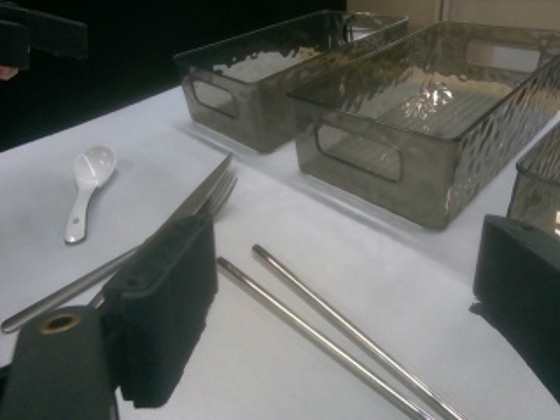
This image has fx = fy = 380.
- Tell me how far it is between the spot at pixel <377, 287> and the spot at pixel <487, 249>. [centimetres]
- approximately 15.9 cm
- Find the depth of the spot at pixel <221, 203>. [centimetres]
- approximately 33.3 cm
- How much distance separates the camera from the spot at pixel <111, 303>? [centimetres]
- approximately 6.7 cm
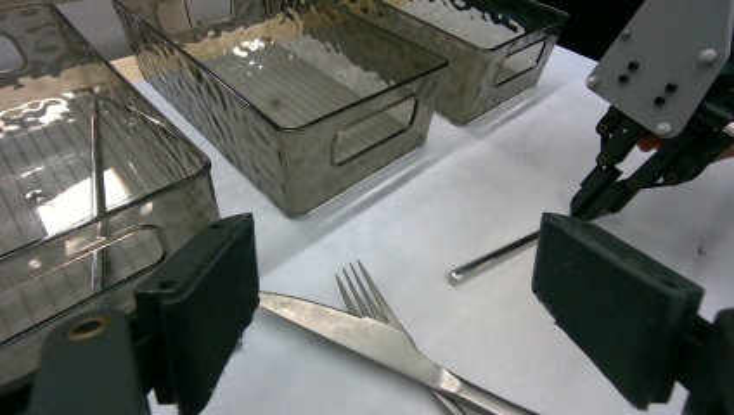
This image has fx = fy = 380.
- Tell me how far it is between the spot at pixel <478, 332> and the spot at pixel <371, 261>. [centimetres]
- approximately 7.8 cm
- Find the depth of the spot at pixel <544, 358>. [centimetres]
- approximately 21.2 cm
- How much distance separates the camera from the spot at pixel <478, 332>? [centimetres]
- approximately 21.9 cm
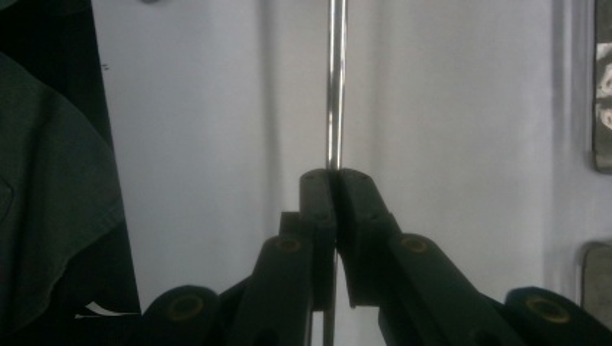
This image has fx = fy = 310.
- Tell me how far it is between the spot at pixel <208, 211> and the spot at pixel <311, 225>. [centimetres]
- approximately 9.8 cm
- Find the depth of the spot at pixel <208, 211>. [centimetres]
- approximately 16.1 cm
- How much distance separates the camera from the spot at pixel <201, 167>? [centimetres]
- approximately 15.8 cm
